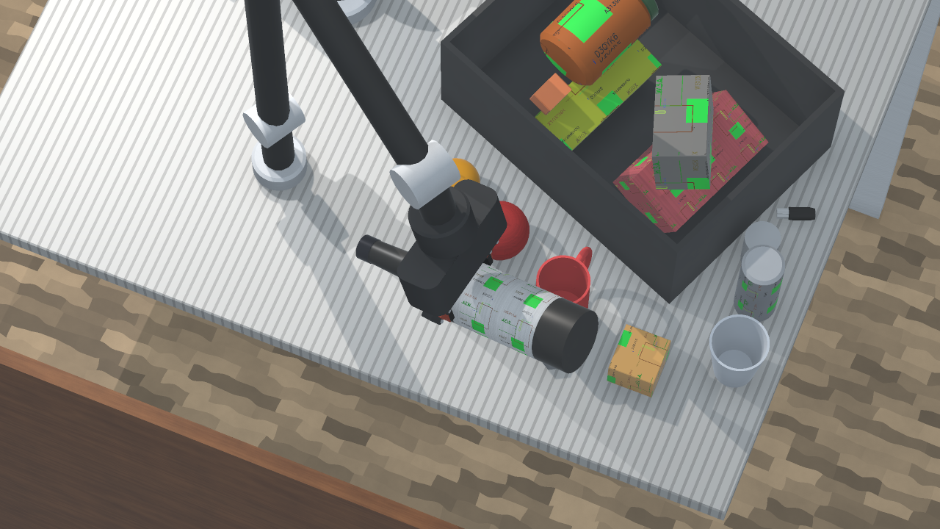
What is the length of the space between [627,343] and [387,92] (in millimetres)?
649

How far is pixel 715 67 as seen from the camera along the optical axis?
439.1 centimetres

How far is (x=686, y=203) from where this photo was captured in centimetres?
425.0

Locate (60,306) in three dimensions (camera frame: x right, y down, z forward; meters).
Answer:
(-0.625, 0.064, 5.229)

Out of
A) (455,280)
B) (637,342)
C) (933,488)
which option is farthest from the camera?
(933,488)

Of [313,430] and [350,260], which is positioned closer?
[350,260]

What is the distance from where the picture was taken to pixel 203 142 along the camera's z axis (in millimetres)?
4352

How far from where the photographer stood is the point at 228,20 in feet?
14.490

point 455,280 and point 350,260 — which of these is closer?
point 455,280

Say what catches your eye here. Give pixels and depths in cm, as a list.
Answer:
- box [599,96]: 425.8 cm

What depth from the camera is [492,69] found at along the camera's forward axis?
4.389m

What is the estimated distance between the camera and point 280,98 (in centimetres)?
410.5

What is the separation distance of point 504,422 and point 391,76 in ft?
1.609

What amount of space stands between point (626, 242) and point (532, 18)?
35.6cm

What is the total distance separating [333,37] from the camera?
3672 mm

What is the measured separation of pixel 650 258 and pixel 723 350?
0.151 meters

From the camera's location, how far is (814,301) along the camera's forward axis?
523.7 centimetres

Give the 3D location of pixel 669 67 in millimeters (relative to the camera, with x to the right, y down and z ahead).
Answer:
(256, -253, 4391)
